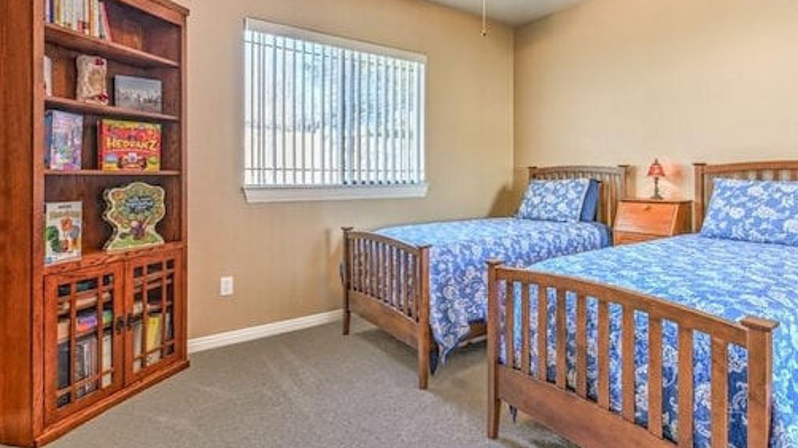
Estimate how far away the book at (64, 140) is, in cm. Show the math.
Edges: (63, 110), (63, 171)
Physical size: about 29.0 cm
Size in the image = 171 - 110 = 61 px
Focal length: about 470 px
Depth = focal length * physical size / size in the image = 470 * 29.0 / 61 = 223.4 cm
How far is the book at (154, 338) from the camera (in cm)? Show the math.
Edges: (155, 312), (153, 364)
Physical size: about 28.6 cm
Size in the image = sqrt((155 - 153)^2 + (364 - 312)^2) = 52 px
Depth = focal length * physical size / size in the image = 470 * 28.6 / 52 = 258.5 cm
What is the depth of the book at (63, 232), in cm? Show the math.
Edges: (63, 202), (63, 262)
Physical size: about 28.2 cm
Size in the image = 262 - 202 = 60 px
Depth = focal length * physical size / size in the image = 470 * 28.2 / 60 = 220.9 cm
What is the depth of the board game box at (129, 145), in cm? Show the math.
Edges: (97, 145), (161, 145)
Physical size: about 35.1 cm
Size in the image = 161 - 97 = 64 px
Depth = focal length * physical size / size in the image = 470 * 35.1 / 64 = 257.8 cm
